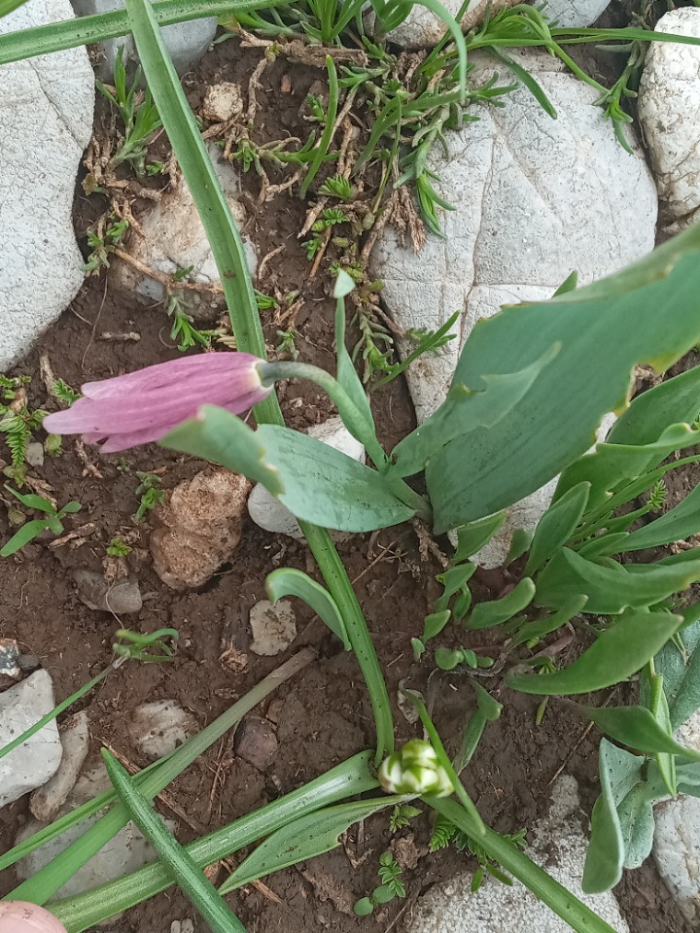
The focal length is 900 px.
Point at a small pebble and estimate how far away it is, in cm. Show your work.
Pixel: (272, 627)
Edges: (265, 655), (280, 600)
Apparent size = √((280 − 265)² + (655 − 600)²) = 57 px
Real size ≈ 1.3 cm
Depth = focal length × real size / apparent size = 900 × 1.3 / 57 = 20.5 cm
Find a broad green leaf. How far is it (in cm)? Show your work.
Pixel: (293, 469)
Edges: (184, 423), (407, 518)
Apparent size = √((407 − 184)² + (518 − 423)²) = 242 px
Real size ≈ 4.0 cm
Depth = focal length × real size / apparent size = 900 × 4.0 / 242 = 14.9 cm
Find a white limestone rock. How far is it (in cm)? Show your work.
Pixel: (516, 224)
Edges: (415, 406), (594, 95)
Apparent size = √((594 − 415)² + (406 − 95)²) = 359 px
Real size ≈ 8.2 cm
Depth = focal length × real size / apparent size = 900 × 8.2 / 359 = 20.6 cm
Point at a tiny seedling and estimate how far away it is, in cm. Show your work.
Pixel: (131, 117)
Edges: (121, 46), (141, 176)
Apparent size = √((141 − 121)² + (176 − 46)²) = 132 px
Real size ≈ 2.9 cm
Depth = focal length × real size / apparent size = 900 × 2.9 / 132 = 19.8 cm
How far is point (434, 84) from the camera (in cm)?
20.3
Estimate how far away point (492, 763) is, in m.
0.199
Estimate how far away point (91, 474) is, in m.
0.199
